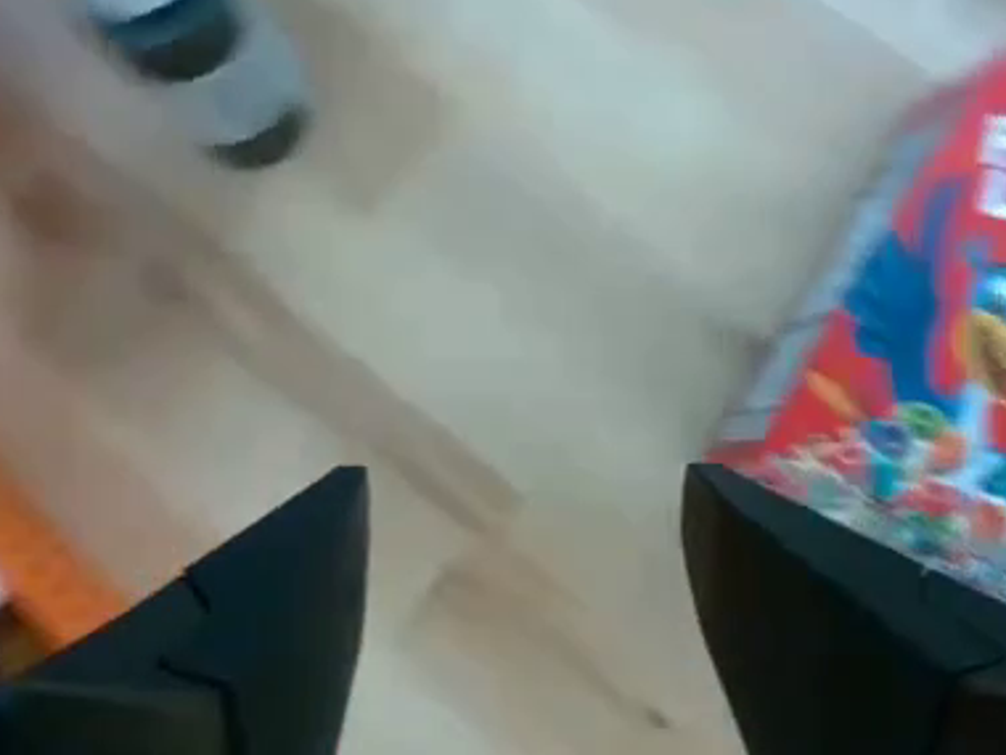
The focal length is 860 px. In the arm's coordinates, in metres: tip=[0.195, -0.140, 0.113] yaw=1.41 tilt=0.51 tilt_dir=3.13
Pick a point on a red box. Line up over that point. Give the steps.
Red box: pixel (999, 393)
Spot straight below the gripper: (543, 495)
Error right in the picture: about 0.100 m
Error up in the picture: about 0.022 m
Picture right, in the arm's axes = (cos(yaw), sin(yaw)) = (cos(1.41), sin(1.41)) = (0.160, 0.987)
Picture up, in the arm's axes = (-sin(yaw), cos(yaw)) = (-0.987, 0.160)
Move = error right * picture right + error up * picture up = 0.100 * (0.160, 0.987) + 0.022 * (-0.987, 0.160) = (-0.006, 0.102) m
New position = tip + move = (0.195, -0.140) + (-0.006, 0.102) = (0.189, -0.038) m
Distance to move = sqrt((-0.006)^2 + 0.102^2) = 0.102 m
Lined up already (within 0.02 m)? 0.102 >= 0.02, so no
